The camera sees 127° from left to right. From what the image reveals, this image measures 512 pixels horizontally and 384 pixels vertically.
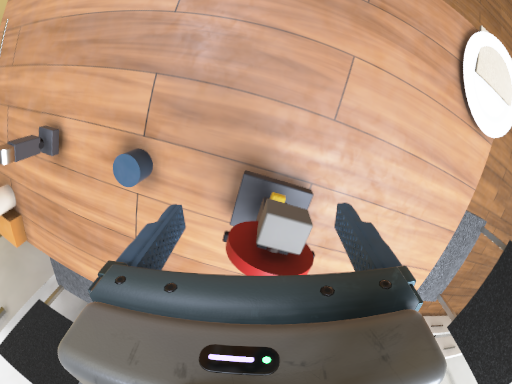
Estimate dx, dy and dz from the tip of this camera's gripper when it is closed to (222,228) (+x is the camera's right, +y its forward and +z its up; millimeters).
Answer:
(-62, 248, -48)

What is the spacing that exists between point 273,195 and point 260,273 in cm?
10.8

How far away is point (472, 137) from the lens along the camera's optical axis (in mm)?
314

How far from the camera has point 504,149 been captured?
0.95 meters

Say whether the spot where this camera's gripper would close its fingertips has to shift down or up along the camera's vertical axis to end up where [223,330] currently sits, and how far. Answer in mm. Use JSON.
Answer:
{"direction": "down", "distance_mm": 19}

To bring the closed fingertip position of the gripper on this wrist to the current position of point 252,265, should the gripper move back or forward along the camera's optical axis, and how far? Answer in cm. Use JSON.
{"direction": "forward", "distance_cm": 4.8}

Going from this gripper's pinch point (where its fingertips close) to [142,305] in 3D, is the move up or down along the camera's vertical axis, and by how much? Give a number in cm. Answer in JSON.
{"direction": "down", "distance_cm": 1.8}

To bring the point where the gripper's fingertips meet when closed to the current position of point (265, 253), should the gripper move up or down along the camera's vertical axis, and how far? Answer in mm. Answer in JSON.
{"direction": "down", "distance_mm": 47}

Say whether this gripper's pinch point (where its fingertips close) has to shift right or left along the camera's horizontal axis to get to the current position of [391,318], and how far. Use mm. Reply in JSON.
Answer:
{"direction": "right", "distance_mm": 36}

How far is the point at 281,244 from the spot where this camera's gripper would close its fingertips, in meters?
0.06

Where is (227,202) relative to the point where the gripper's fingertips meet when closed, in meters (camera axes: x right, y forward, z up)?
(-0.051, 0.229, 0.000)

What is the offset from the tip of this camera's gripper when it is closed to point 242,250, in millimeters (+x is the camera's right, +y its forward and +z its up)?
(-16, 66, -42)

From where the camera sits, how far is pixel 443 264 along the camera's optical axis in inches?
28.50

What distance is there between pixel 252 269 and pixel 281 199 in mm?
106

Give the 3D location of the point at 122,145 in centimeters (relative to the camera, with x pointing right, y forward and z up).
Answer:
(-24.1, 36.5, 8.4)

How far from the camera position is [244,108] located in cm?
33.5

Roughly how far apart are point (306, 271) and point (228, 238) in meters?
0.09

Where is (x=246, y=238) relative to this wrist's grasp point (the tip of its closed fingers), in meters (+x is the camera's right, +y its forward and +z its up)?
(-0.013, 0.088, -0.034)

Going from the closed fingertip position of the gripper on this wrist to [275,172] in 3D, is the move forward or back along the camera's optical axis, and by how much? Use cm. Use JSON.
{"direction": "forward", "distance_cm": 20.5}

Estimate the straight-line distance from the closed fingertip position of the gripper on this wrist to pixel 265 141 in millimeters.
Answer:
212
